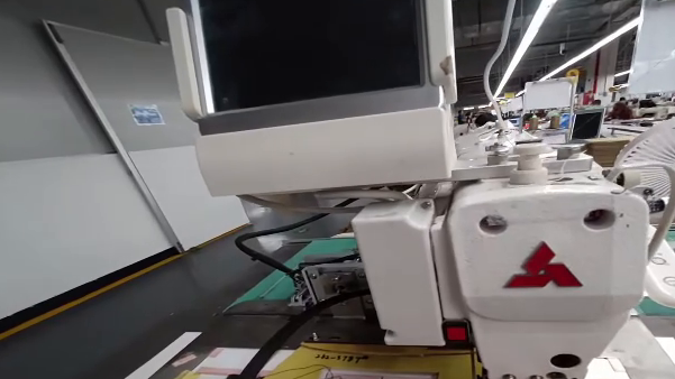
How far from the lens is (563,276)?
16.3cm

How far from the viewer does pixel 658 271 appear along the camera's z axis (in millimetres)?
188

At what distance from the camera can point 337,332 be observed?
0.402 meters

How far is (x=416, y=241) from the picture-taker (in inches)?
7.65

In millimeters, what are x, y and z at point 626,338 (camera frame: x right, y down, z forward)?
(308, 208, 303)

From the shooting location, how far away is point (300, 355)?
38.2 cm

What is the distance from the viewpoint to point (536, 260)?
6.61 inches

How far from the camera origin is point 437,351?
1.088 feet

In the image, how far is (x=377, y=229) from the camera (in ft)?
0.659

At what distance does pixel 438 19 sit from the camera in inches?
7.75
